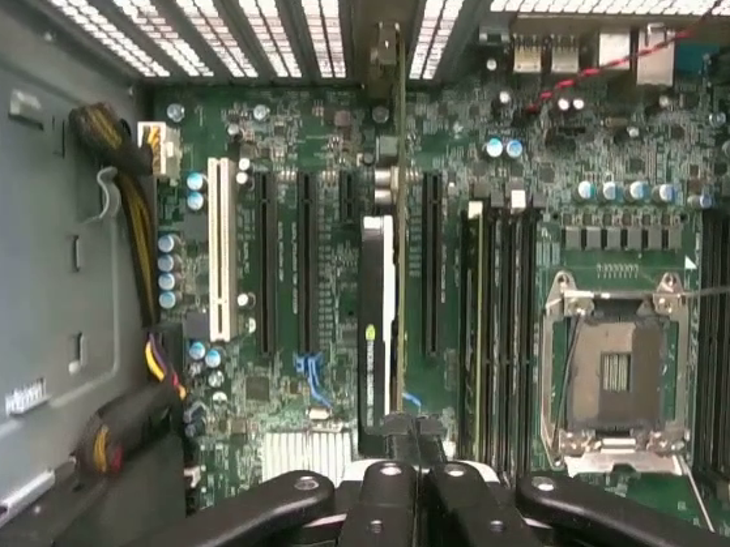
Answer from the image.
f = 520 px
Along the camera's viewing axis, point (x=86, y=434) is 19.6cm out.
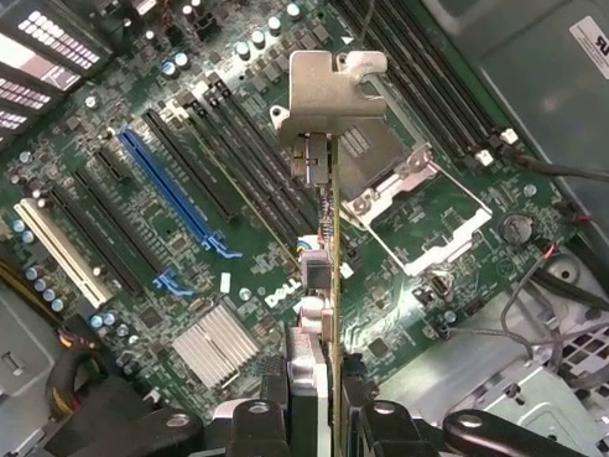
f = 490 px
Along the camera's viewing axis, point (x=97, y=278) is 32.0cm out.
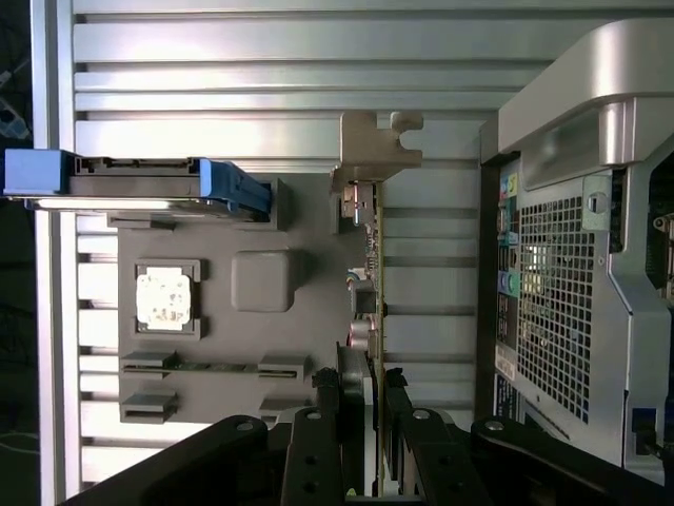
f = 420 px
Along the camera's viewing axis, the holder seen at (x=306, y=233) is 33.7cm out.
